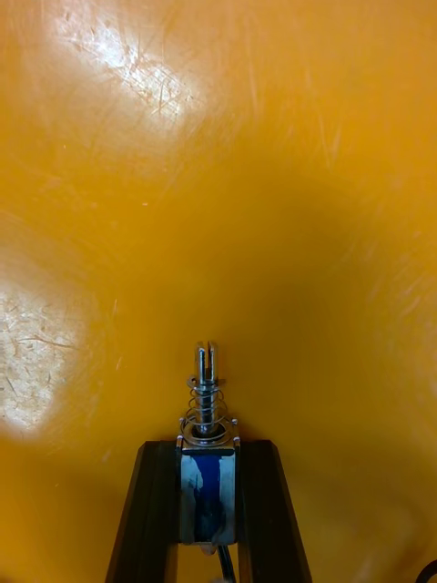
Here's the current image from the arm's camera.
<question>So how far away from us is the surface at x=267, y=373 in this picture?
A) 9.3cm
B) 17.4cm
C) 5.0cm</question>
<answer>A</answer>
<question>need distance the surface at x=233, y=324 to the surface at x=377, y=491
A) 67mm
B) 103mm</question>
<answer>A</answer>
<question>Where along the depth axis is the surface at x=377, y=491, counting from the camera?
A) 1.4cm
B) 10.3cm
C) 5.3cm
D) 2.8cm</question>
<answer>B</answer>
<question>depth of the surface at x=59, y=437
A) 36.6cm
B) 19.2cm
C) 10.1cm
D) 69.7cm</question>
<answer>C</answer>
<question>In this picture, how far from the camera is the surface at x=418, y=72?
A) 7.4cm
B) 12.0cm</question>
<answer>A</answer>
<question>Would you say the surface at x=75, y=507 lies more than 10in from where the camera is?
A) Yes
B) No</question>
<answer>B</answer>
